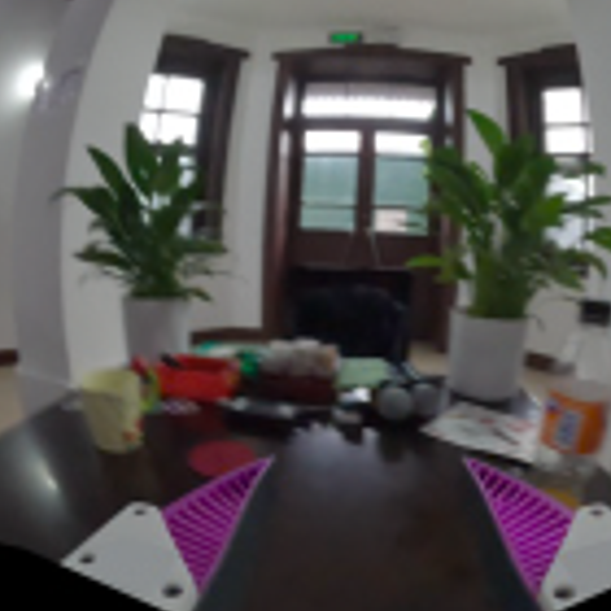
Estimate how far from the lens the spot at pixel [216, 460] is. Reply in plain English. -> In this image, the depth of the spot at pixel [216, 460] is roughly 0.45 meters.
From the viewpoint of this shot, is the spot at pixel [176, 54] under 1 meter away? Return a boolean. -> false
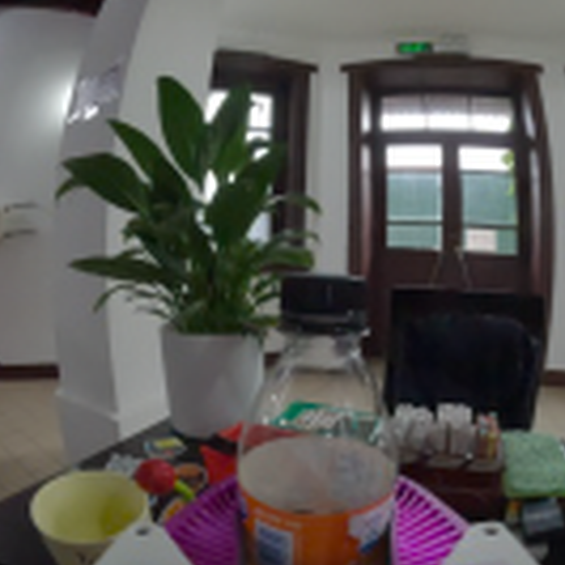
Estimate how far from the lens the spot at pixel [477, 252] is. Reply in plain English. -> In this image, the depth of the spot at pixel [477, 252] is roughly 3.17 meters.
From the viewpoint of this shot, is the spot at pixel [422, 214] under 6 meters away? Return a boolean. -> true
